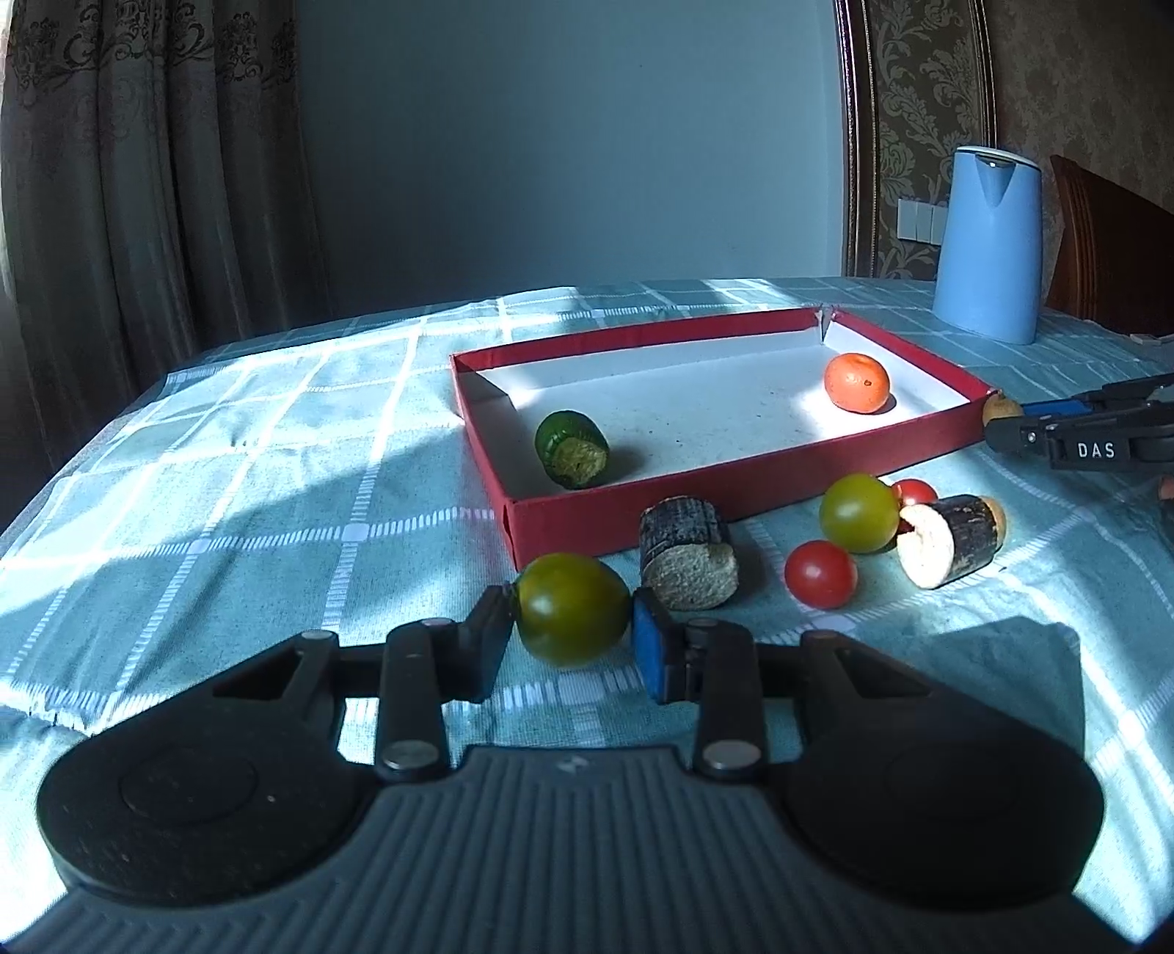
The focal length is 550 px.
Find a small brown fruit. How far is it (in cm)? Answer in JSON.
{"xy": [1001, 408], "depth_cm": 24.1}
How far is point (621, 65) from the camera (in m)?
0.940
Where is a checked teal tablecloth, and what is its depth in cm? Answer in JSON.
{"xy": [257, 456], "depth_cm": 31.4}
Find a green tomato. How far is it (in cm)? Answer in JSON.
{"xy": [571, 609], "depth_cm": 13.6}
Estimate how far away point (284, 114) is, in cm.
97.4
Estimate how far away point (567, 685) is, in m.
0.163
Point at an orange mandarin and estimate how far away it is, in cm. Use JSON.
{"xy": [857, 382], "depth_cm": 31.2}
